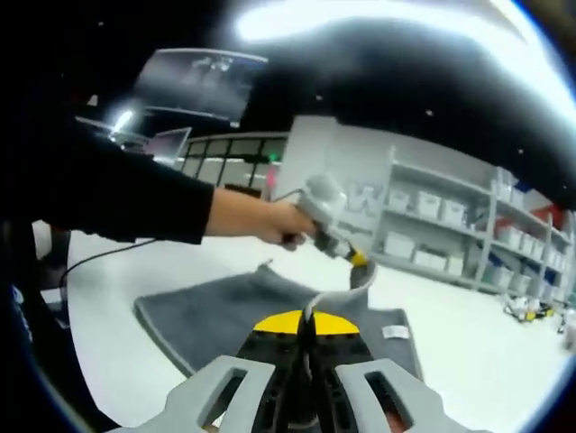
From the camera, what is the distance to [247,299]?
0.954 ft

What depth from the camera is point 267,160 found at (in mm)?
3940

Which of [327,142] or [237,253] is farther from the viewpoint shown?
[327,142]

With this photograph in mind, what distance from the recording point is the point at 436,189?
210.7 centimetres

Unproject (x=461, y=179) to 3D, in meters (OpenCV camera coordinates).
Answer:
(2.622, -0.615, 1.964)

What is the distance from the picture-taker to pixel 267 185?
291.1 cm

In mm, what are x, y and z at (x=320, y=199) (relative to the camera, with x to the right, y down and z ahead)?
(52, -27, 304)

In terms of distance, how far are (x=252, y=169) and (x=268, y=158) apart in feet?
1.40

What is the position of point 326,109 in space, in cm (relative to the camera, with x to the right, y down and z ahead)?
(61.2, -177.8, 276.9)

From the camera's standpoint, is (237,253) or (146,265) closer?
(146,265)

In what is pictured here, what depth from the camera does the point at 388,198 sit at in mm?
2082

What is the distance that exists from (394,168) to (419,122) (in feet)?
3.38

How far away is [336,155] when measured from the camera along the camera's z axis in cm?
285.1

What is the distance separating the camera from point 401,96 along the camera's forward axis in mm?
1803

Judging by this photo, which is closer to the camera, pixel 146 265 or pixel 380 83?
pixel 146 265

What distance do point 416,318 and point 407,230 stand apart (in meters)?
2.40

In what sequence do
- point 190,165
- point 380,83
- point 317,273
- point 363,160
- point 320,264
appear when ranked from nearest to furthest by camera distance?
point 317,273 → point 320,264 → point 380,83 → point 363,160 → point 190,165

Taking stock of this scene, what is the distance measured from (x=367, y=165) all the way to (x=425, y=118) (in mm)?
1223

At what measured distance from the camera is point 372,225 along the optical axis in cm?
254.0

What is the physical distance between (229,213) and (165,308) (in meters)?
0.16

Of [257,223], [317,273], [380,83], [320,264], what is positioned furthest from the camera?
[380,83]

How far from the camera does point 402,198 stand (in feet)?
6.50

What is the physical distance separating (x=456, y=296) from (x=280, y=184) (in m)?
2.74
